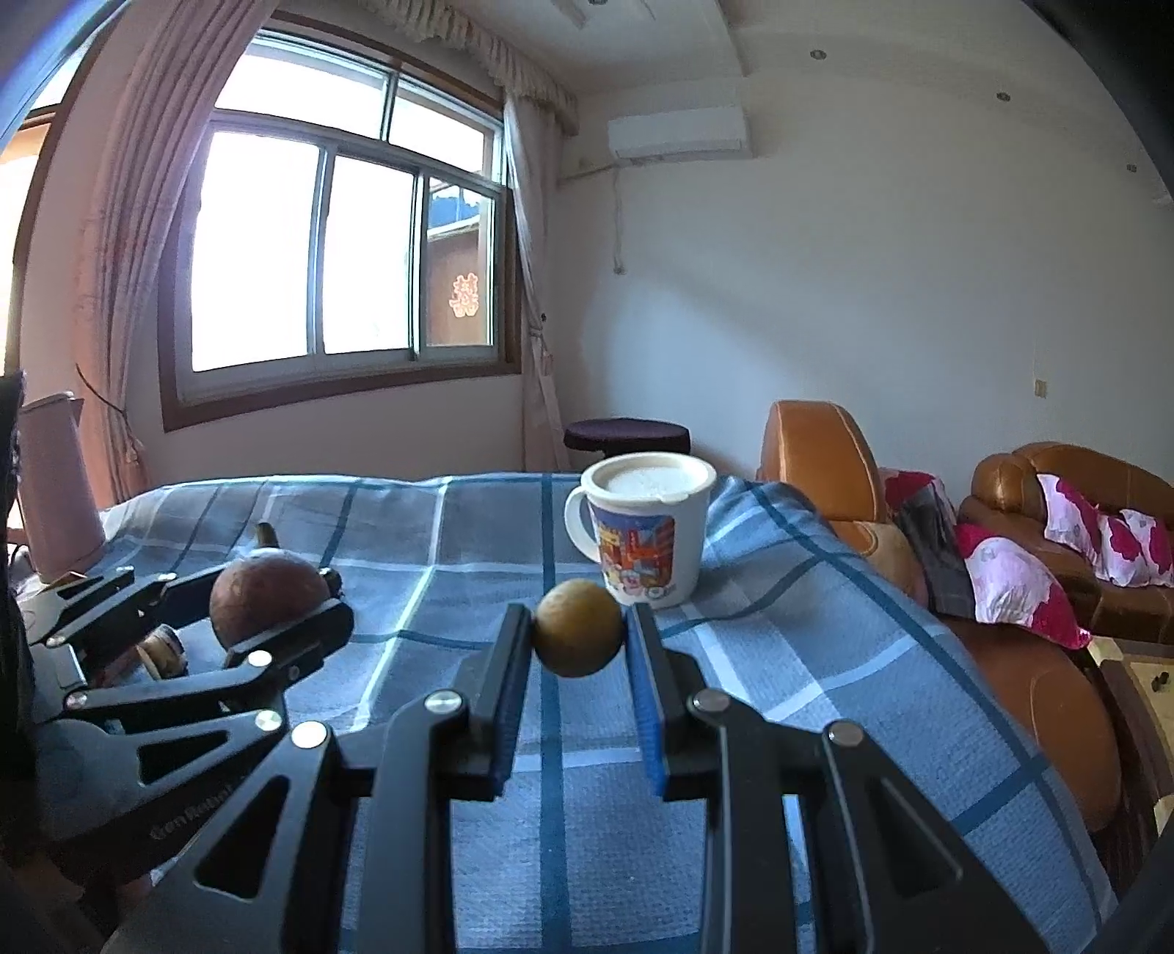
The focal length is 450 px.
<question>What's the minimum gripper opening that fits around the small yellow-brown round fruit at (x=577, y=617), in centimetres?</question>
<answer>2.6 cm.</answer>
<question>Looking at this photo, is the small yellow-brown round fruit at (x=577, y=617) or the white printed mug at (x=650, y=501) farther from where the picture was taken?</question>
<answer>The white printed mug.</answer>
